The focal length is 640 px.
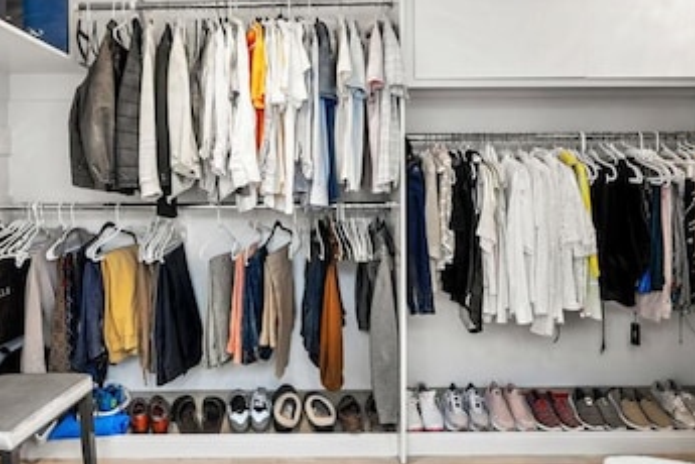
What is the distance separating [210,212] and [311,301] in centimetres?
72

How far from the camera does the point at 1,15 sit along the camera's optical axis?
217 centimetres

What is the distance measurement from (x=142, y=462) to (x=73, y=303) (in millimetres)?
744

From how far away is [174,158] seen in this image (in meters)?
2.58

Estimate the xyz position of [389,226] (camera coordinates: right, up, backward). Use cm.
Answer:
(19, 3, -302)

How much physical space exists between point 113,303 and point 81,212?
594 millimetres

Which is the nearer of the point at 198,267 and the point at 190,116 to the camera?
the point at 190,116

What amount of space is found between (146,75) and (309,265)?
1.07 meters

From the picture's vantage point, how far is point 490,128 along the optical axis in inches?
128

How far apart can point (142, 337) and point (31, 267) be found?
0.57 meters

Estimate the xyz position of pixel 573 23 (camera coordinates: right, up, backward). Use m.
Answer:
(0.96, 0.90, -2.82)

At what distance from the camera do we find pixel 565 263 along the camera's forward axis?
2.84 meters

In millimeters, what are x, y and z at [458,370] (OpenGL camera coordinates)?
(539, -684, -3327)

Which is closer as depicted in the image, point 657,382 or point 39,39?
point 39,39

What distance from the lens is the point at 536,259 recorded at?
281 centimetres

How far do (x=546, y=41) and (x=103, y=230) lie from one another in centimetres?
216

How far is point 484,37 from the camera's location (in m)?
2.78

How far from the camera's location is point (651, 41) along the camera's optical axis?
287cm

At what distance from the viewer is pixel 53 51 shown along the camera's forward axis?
259 cm

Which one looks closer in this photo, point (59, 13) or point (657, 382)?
point (59, 13)

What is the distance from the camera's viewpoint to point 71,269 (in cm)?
272
